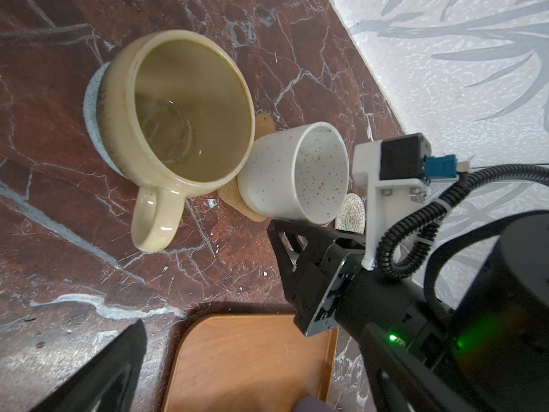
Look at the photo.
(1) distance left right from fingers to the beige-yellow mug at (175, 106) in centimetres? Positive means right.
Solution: -6.8
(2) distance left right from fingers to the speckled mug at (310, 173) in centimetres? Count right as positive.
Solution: +7.0
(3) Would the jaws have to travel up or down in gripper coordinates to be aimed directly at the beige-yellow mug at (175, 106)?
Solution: up
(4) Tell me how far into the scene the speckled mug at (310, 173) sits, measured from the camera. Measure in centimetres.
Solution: 27.2
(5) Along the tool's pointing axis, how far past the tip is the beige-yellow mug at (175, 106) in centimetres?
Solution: 16.5
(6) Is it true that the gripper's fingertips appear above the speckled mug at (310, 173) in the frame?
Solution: no
